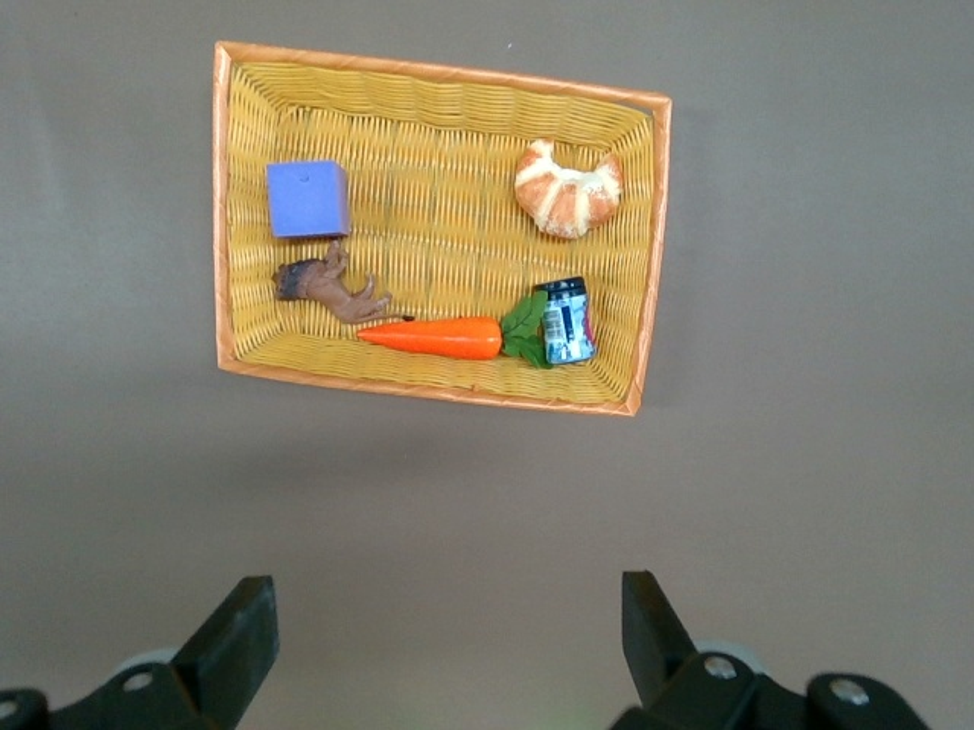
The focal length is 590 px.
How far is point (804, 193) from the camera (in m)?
0.581
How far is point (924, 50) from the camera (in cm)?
56.0
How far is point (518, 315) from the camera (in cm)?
57.4
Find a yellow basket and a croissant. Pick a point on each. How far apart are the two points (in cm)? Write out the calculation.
Yellow basket: pixel (428, 137), depth: about 56.6 cm
Croissant: pixel (569, 201), depth: about 53.1 cm
Difference across the image: about 15.0 cm
Depth difference = 56.6 - 53.1 = 3.5 cm
Distance = sqrt(difference across the image^2 + depth difference^2) = sqrt(15.0^2 + 3.5^2) = 15.4 cm
